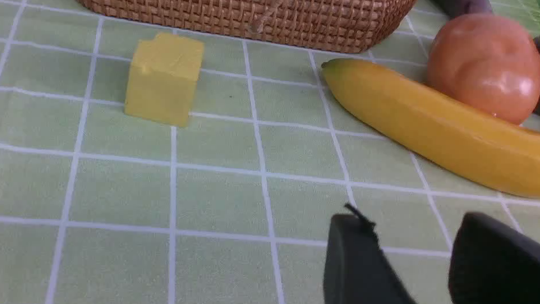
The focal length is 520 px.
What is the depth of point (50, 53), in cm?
30.5
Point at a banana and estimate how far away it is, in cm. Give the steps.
Position in the image: (448, 135)
Edges: (436, 164), (458, 102)
Span in the image = sqrt((458 - 436)^2 + (164 - 102)^2) = 66 px
Real span ≈ 3.8 cm
Depth = focal length * real span / span in the image = 520 * 3.8 / 66 = 29.9 cm
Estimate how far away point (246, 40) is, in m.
0.357
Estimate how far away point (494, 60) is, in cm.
31.3
